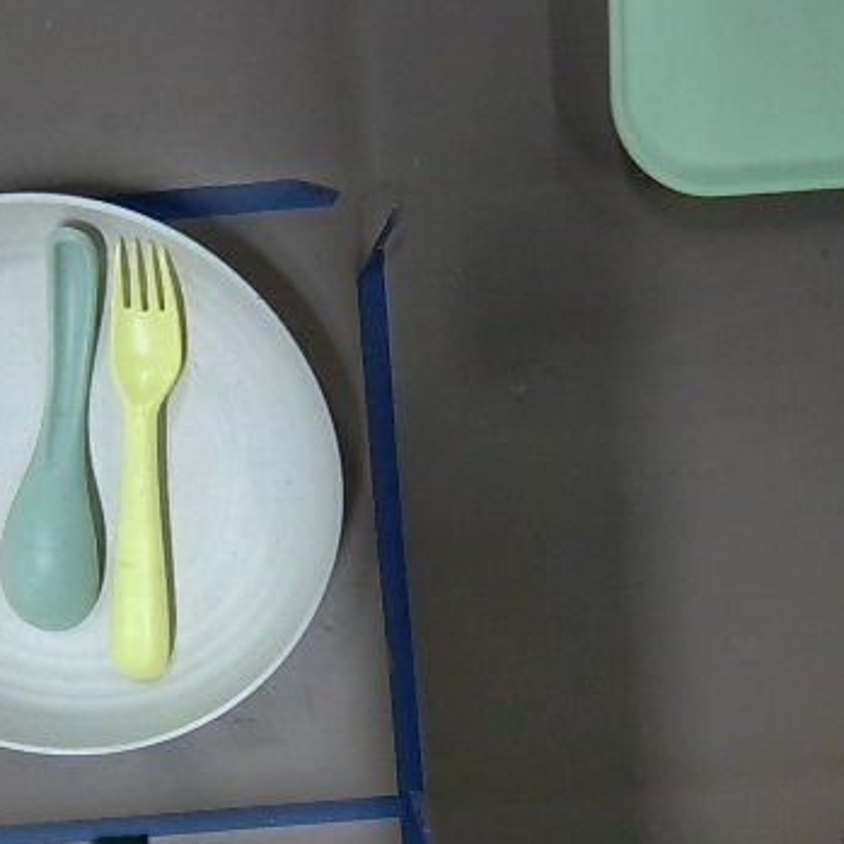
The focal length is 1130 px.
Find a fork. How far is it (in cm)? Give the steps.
Pixel: (143, 281)
Edges: (146, 243), (146, 678)
Span in the image = 678 − 243 = 435 px
Actual span ≈ 16.1 cm
Distance from the camera = focal length × actual span / span in the image = 1130 × 16.1 / 435 = 41.8 cm
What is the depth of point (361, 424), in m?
0.42
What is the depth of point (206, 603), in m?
0.44
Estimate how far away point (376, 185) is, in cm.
39.8
